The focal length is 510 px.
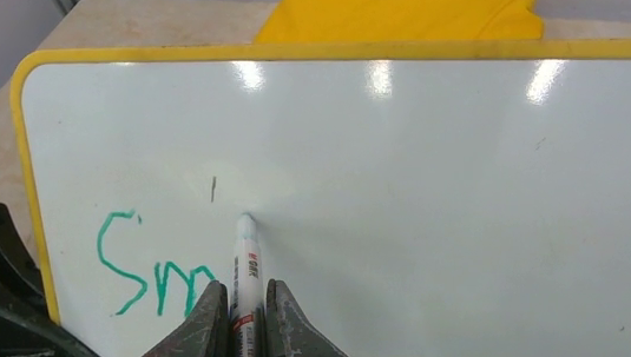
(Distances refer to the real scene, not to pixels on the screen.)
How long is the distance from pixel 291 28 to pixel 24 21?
0.438 metres

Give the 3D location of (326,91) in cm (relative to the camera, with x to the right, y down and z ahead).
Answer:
(0.3, -3.0, 18.4)

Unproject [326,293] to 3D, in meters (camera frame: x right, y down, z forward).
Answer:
(0.004, 0.047, 0.206)

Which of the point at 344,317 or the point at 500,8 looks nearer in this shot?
the point at 344,317

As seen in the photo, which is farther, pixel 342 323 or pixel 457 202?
pixel 342 323

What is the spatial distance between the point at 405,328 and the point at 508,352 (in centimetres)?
3.8

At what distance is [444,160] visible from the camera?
0.179m

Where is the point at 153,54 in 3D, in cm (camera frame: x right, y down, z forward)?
(-6.4, -4.9, 20.1)

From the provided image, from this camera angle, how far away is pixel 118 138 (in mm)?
216

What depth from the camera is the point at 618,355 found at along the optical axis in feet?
0.584

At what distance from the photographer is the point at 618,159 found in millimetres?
162

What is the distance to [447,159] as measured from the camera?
0.178 m

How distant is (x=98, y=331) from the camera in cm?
25.1

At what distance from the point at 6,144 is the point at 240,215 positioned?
493 mm

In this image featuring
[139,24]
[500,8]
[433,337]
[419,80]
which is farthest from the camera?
[139,24]

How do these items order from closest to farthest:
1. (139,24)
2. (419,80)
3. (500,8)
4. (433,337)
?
(419,80), (433,337), (500,8), (139,24)

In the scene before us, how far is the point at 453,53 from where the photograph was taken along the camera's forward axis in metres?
0.170

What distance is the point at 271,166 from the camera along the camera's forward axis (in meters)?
0.198

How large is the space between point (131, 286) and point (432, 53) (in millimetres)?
169

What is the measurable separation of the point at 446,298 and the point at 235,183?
92 millimetres

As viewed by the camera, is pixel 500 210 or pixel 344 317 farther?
pixel 344 317

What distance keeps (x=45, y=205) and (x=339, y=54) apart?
160 mm

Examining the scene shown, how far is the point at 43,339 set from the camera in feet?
0.802
